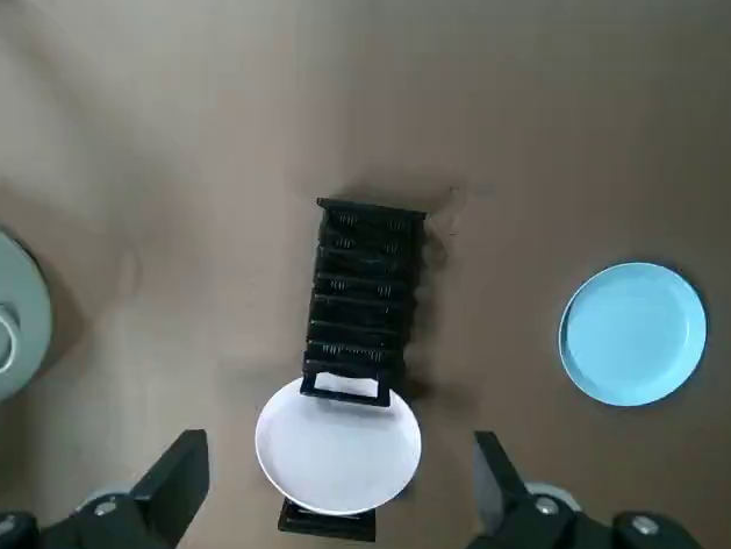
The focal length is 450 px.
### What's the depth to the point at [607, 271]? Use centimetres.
56

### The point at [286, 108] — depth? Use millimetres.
553

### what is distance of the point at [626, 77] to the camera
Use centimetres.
54

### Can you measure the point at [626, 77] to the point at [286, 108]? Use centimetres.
42

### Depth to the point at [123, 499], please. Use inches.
4

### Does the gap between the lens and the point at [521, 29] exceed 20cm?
Yes.

